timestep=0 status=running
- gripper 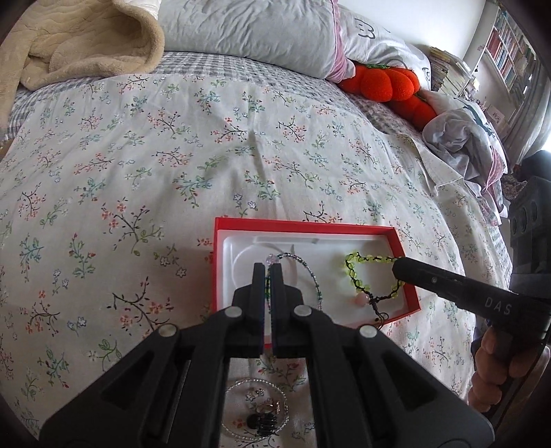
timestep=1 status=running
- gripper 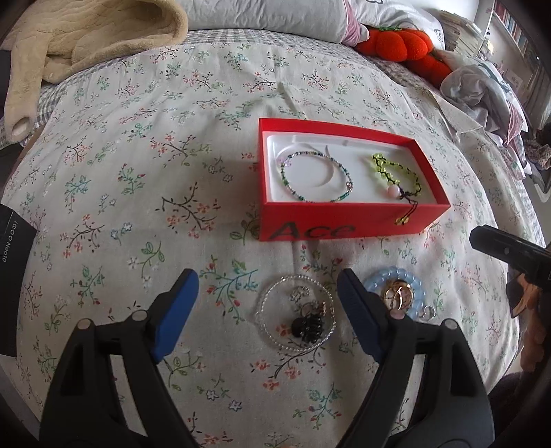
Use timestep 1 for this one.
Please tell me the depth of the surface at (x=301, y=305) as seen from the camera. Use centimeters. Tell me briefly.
15.6 centimetres, roughly.
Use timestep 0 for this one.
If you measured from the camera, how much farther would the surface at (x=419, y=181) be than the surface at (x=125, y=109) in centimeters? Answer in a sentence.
The gap is 14.6 centimetres.
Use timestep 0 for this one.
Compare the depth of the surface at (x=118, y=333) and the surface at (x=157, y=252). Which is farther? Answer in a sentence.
I'd go with the surface at (x=157, y=252).
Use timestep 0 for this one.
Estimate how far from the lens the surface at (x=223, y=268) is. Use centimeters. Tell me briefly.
14.6 centimetres.
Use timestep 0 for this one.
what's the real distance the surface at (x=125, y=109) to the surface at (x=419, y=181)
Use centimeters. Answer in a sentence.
The distance is about 64.3 centimetres.
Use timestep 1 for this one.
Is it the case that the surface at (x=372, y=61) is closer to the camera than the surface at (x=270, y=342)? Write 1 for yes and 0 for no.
0
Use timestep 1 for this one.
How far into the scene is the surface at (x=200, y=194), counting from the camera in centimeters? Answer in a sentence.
That's 18.8 centimetres.
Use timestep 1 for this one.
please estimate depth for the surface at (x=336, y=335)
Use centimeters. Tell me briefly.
Roughly 14.2 centimetres from the viewpoint.
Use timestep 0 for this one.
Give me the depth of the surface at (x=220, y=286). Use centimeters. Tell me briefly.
13.6 centimetres or so.
